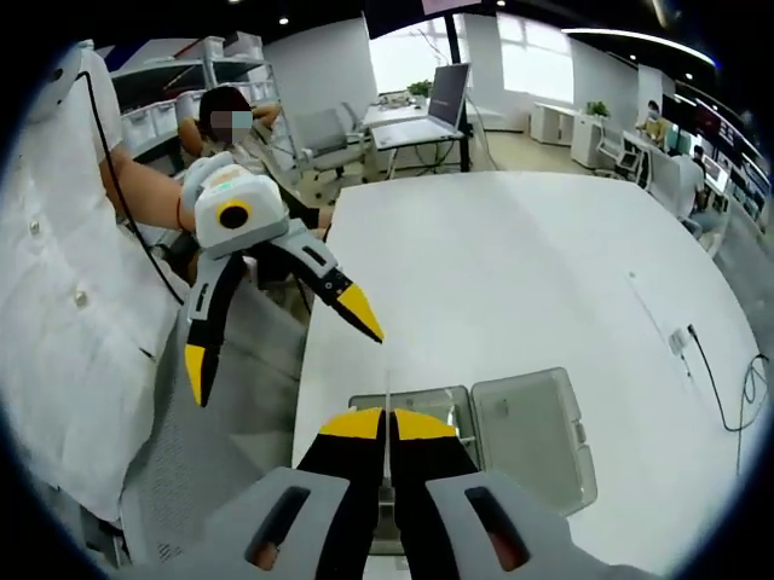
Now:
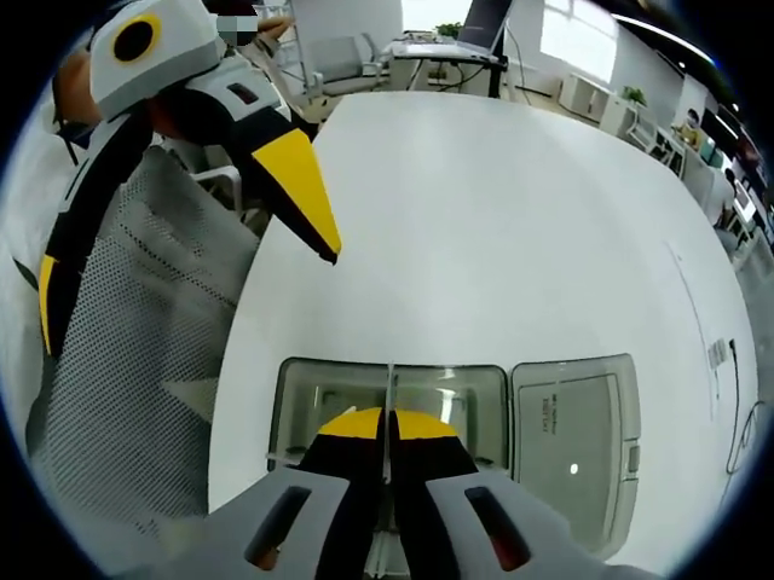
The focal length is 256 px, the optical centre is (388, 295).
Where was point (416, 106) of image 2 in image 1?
[401, 197]
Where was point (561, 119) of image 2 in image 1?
[524, 174]
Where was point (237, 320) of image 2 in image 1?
[302, 384]
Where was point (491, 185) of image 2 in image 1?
[462, 267]
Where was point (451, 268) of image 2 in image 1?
[438, 336]
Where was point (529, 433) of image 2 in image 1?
[491, 423]
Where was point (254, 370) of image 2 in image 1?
[320, 413]
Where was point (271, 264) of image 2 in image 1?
[319, 345]
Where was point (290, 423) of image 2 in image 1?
hidden
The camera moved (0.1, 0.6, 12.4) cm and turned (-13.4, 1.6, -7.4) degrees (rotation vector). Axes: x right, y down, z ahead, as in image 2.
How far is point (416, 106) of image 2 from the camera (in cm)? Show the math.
Same point in image 1: (401, 197)
Lens distortion: too large to triangulate
Depth by eye ~ 40.4 cm
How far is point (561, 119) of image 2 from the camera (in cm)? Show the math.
Same point in image 1: (524, 174)
Lens distortion: too large to triangulate
Depth by eye ~ 42.3 cm
